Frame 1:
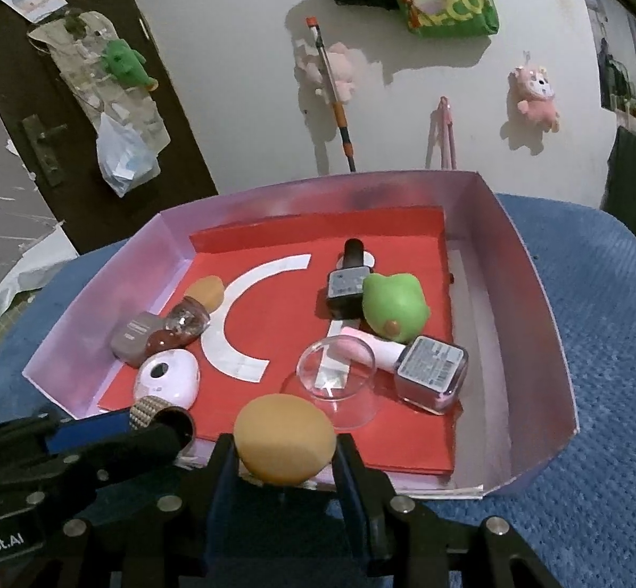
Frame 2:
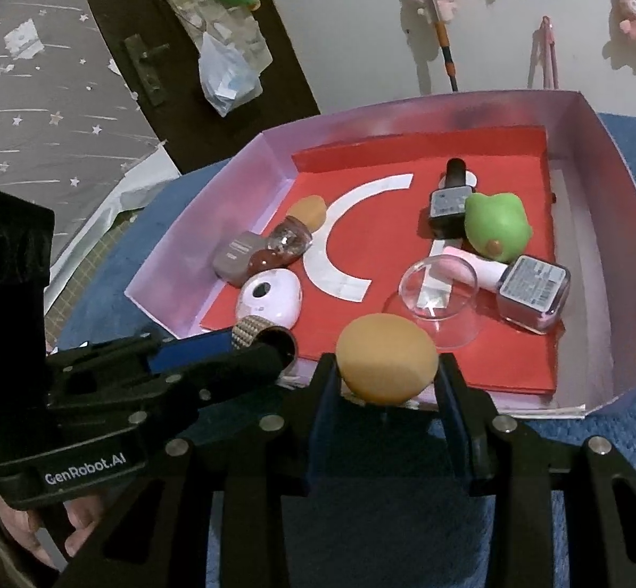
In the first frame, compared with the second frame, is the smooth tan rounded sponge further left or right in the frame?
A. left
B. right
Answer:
A. left
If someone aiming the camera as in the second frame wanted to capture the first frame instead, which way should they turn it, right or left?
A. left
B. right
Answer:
B. right
